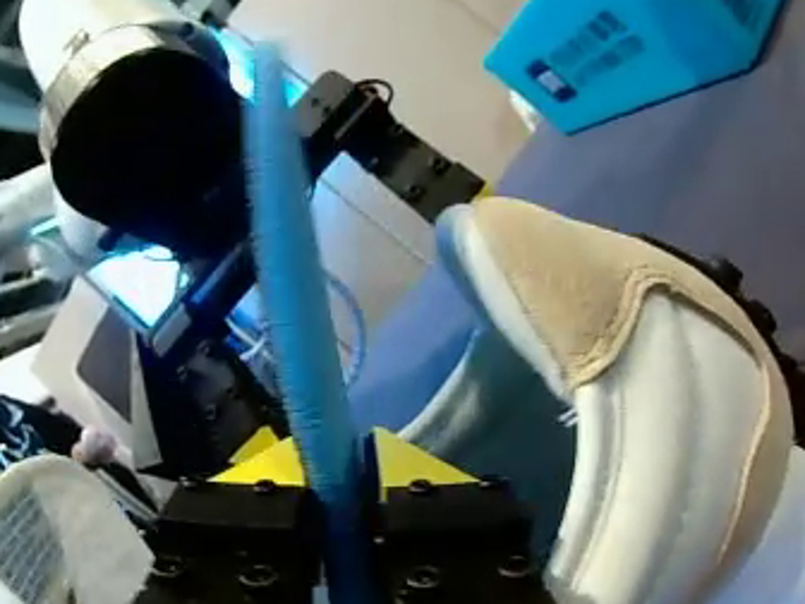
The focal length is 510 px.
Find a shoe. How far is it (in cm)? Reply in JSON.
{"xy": [650, 391], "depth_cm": 8.1}
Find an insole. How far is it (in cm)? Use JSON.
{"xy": [295, 286], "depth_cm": 10.3}
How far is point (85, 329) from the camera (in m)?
2.420
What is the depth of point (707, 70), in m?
0.271
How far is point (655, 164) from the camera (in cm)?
30.4
